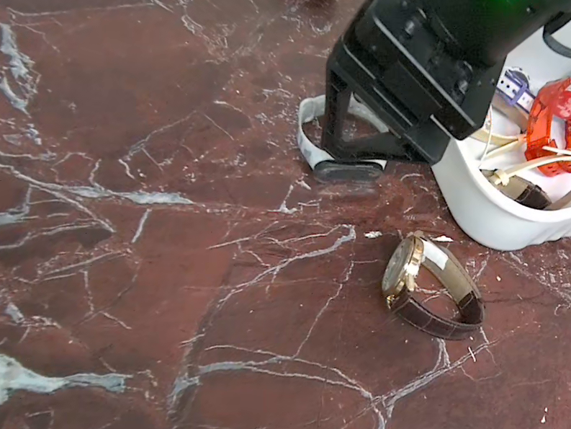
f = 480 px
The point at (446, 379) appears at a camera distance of 27.5 centimetres.
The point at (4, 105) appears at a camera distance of 35.8 centimetres.
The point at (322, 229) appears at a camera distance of 32.5 centimetres.
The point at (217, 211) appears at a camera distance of 32.8 centimetres.
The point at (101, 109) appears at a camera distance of 36.1 centimetres.
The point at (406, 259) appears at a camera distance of 27.7 centimetres.
